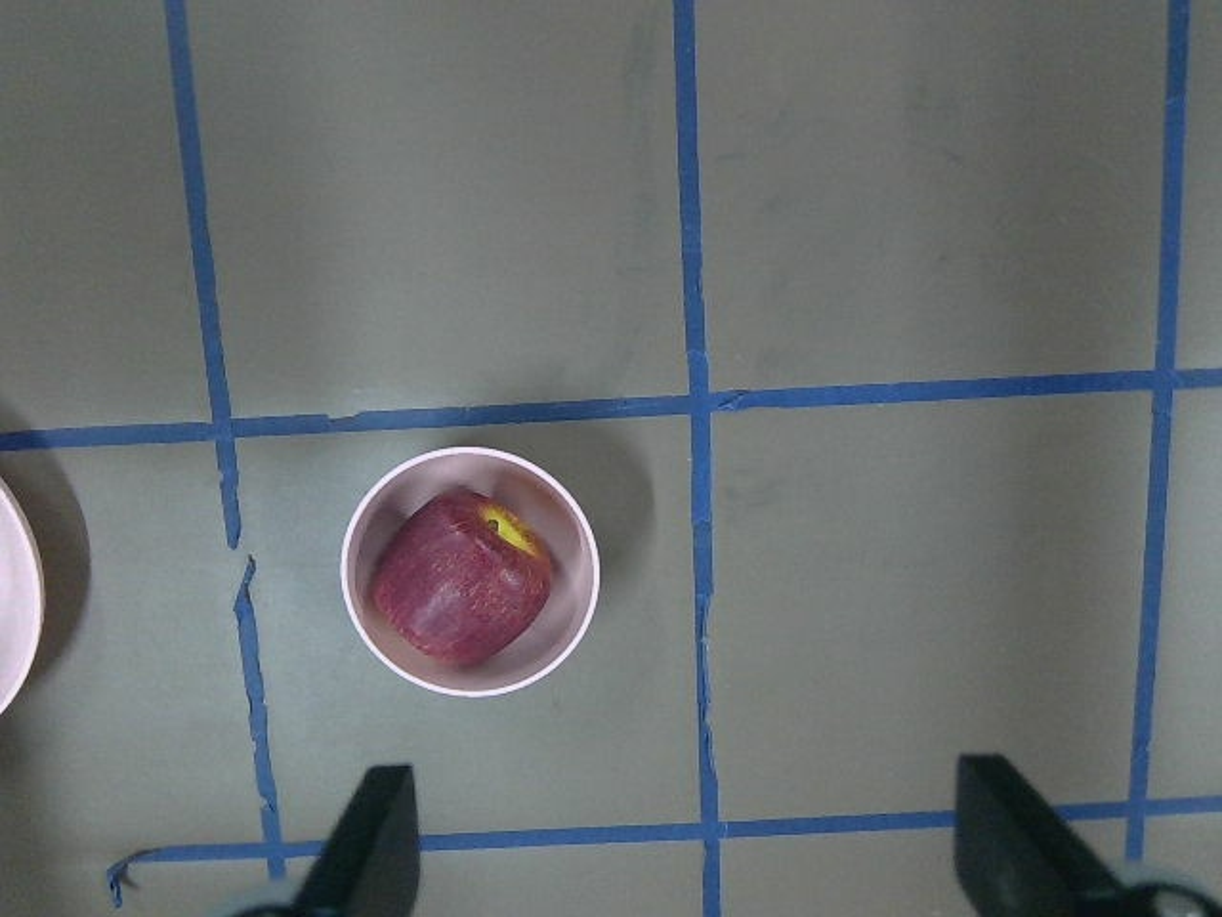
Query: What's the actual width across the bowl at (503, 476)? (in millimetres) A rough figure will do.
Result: 118 millimetres
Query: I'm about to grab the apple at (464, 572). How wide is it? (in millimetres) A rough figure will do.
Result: 75 millimetres
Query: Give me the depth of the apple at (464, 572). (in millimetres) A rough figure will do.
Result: 409 millimetres
